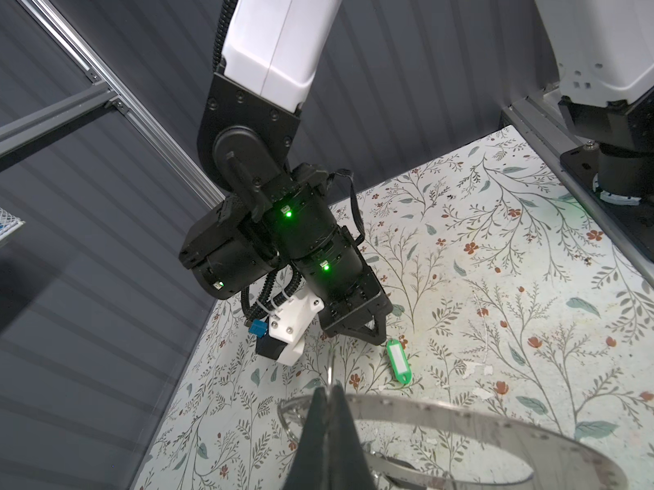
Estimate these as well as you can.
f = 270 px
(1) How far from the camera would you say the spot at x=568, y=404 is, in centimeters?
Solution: 24.0 cm.
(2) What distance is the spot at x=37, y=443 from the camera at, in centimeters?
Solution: 39.5 cm.
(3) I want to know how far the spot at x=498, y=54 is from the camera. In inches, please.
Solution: 20.0 in.
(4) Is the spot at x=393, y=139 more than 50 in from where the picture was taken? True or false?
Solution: False.
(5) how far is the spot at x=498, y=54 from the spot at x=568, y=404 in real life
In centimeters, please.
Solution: 54.4 cm.
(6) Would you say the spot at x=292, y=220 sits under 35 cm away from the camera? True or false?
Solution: True.
